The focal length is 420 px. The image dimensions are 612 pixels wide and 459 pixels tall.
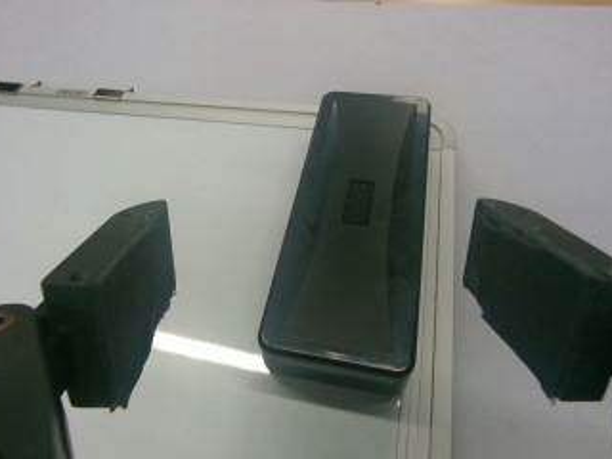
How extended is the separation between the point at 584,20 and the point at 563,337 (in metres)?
0.289

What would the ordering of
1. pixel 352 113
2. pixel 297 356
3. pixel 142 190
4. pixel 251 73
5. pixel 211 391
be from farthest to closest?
pixel 251 73 → pixel 142 190 → pixel 352 113 → pixel 211 391 → pixel 297 356

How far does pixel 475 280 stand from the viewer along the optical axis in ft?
0.322

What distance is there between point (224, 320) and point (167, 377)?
31 millimetres

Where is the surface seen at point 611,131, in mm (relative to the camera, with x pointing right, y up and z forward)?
(160, 52, 222)

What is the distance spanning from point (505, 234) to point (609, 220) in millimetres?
141

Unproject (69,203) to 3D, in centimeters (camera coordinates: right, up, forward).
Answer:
(-12.1, 1.3, 20.7)

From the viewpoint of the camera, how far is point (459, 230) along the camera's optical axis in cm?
19.2

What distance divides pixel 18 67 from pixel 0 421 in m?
0.321

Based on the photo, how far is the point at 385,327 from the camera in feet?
0.437

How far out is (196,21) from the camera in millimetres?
303

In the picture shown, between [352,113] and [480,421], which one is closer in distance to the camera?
[480,421]

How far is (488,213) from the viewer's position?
9.4 centimetres

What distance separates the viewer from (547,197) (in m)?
0.201

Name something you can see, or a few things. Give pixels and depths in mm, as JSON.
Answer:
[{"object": "whiteboard", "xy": [29, 173], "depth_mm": 220}]

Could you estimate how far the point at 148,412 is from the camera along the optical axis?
0.499 ft

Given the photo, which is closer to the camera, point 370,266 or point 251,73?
point 370,266

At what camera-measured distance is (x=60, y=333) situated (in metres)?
0.067
